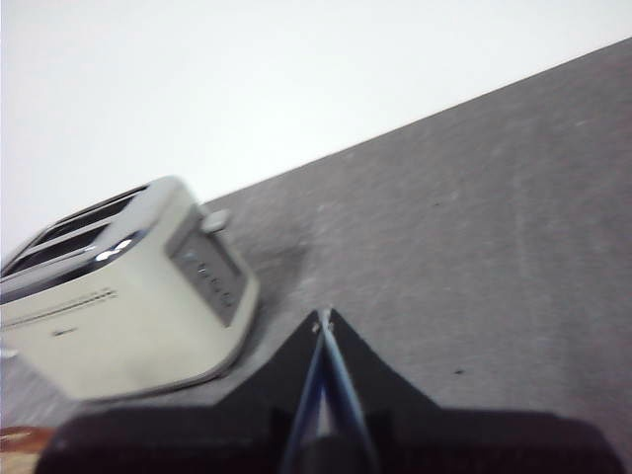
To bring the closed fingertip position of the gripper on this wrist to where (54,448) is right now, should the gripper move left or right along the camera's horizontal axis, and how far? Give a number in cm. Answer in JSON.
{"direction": "left", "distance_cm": 3.3}

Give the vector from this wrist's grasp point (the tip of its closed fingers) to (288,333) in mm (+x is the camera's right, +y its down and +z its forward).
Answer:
(-38, 74, 346)

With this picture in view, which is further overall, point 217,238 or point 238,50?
point 238,50

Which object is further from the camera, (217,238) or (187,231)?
(217,238)

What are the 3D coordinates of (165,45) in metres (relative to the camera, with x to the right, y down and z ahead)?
(-0.261, -0.313, 0.737)

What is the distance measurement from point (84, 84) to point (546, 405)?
2.764ft

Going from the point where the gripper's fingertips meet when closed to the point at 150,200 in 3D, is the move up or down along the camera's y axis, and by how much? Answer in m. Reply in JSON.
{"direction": "up", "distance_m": 0.062}

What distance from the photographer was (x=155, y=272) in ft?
1.275

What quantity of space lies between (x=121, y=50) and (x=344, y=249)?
0.528 metres

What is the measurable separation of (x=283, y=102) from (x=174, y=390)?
50.0 centimetres

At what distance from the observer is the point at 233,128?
0.807 meters

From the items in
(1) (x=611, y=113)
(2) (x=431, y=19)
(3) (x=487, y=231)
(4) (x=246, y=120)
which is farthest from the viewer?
(4) (x=246, y=120)

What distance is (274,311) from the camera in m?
0.512

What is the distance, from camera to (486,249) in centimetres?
43.5

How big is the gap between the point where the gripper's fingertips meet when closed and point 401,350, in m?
0.278

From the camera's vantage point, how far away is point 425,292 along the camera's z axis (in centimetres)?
42.6

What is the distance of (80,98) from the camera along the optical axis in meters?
0.803

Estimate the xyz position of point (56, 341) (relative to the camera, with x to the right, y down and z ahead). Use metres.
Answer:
(-0.260, 0.103, 0.435)

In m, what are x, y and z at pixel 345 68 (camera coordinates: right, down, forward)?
(0.034, -0.271, 0.724)

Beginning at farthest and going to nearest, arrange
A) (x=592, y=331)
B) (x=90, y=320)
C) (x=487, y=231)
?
(x=487, y=231), (x=90, y=320), (x=592, y=331)

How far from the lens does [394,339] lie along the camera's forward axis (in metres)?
0.397

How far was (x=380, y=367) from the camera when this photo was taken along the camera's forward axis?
3.72 inches

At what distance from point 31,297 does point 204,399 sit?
185 millimetres

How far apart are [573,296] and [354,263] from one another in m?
0.231

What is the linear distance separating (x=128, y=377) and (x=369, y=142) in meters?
0.524

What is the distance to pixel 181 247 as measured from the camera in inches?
16.34

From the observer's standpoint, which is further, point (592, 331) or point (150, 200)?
point (150, 200)
